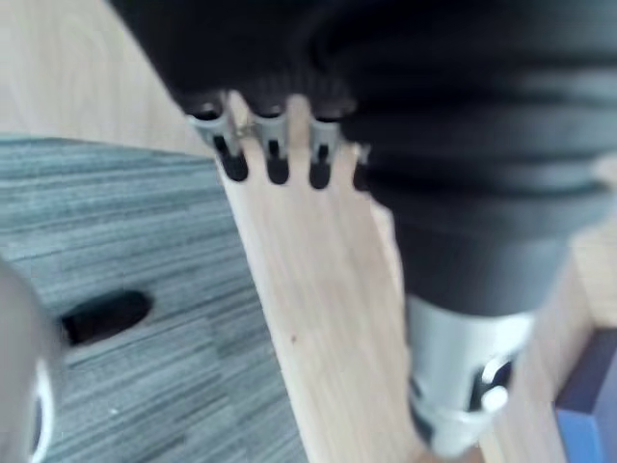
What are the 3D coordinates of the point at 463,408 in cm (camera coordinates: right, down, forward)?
(3.8, 4.4, 7.6)

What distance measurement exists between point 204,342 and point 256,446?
23.5 centimetres

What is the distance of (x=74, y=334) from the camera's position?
46.8 centimetres

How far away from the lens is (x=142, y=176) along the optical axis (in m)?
0.57

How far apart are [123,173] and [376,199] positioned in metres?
0.63

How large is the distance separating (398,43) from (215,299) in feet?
2.02

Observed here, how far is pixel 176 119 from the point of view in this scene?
0.43 metres

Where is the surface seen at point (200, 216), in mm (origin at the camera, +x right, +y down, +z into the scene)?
(-242, -47, 613)

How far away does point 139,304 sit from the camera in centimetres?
52.7

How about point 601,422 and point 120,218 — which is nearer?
point 601,422

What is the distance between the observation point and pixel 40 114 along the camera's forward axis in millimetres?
382

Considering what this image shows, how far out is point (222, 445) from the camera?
55.3 centimetres

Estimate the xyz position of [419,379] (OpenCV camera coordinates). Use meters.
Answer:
(0.028, 0.037, 0.077)

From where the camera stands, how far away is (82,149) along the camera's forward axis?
0.52 meters

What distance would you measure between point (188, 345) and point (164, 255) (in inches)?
7.07

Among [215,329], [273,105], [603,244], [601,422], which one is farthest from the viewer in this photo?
[215,329]

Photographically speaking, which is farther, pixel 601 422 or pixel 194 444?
pixel 194 444

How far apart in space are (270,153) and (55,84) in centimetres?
35.2

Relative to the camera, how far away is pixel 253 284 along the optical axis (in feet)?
2.12

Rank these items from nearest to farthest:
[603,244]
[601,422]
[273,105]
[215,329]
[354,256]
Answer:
[273,105]
[601,422]
[603,244]
[215,329]
[354,256]

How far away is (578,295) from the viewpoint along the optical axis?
43.6 cm

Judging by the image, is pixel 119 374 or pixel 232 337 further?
pixel 232 337

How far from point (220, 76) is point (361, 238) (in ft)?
2.26
